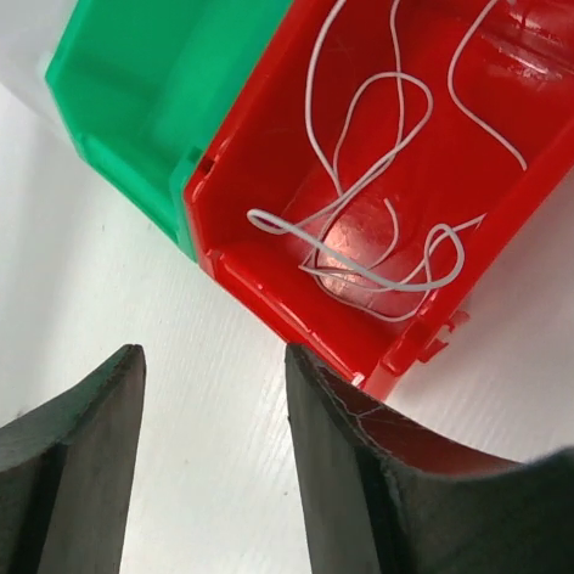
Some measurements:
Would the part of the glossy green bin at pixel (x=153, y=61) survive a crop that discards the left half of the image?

no

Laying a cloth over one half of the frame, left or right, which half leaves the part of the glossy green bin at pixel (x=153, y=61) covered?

left

